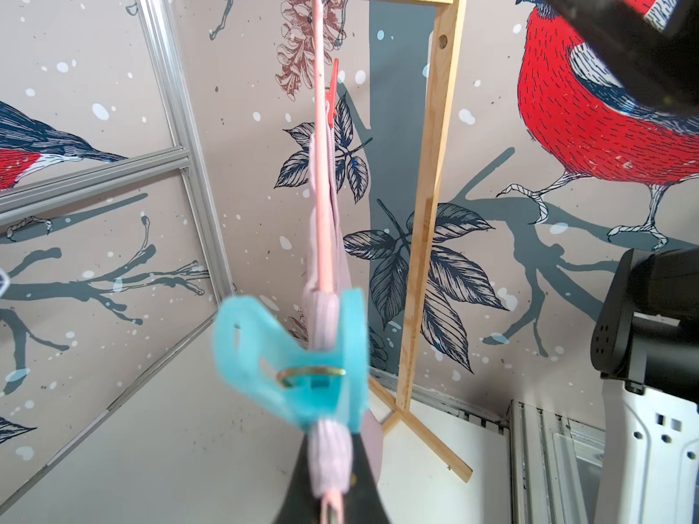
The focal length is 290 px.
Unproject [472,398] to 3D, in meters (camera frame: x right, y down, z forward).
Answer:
(0.257, 0.272, 0.657)

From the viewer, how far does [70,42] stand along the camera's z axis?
0.419m

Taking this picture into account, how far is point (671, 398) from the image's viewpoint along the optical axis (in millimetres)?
273

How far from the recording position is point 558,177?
416 mm

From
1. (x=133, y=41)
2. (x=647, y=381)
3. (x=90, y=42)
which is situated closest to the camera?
(x=647, y=381)

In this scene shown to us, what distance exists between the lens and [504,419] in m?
0.618

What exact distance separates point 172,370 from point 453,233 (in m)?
0.657

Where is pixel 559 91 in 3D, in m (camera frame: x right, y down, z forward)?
(0.251, -0.192, 0.374)

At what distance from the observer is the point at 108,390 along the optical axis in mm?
594

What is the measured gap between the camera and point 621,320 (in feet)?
0.969

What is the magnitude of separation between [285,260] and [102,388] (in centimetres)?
46.1

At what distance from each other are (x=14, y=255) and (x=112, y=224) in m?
0.150

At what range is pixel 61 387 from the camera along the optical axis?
0.521 metres

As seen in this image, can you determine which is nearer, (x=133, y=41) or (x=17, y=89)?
(x=17, y=89)

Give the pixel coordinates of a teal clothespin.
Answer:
[305,359]

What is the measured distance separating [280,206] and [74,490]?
578 mm

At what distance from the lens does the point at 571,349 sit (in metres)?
0.523

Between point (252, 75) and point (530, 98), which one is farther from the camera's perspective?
point (252, 75)
